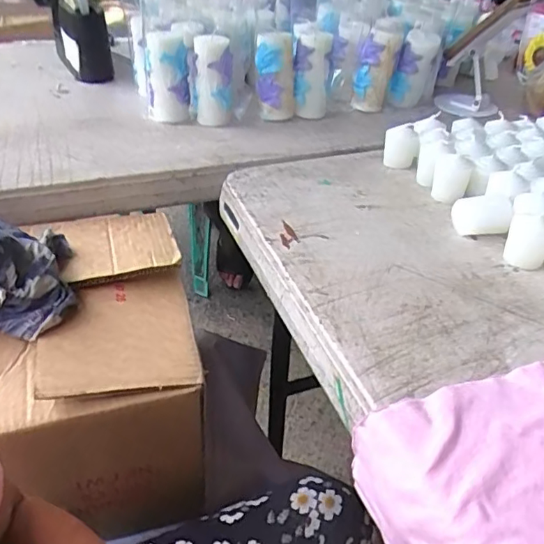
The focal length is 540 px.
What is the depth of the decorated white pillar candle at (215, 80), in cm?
77.1
